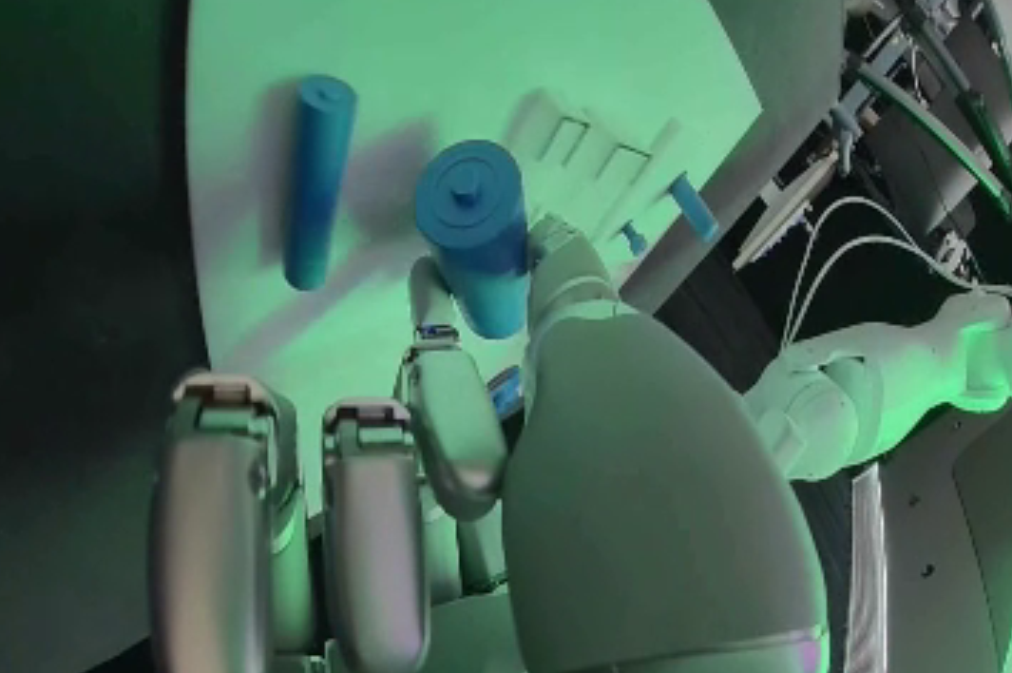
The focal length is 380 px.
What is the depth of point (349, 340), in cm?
16.8
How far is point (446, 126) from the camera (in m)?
0.114
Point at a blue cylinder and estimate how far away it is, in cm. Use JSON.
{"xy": [323, 124], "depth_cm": 7.1}
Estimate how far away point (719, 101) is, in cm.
21.6
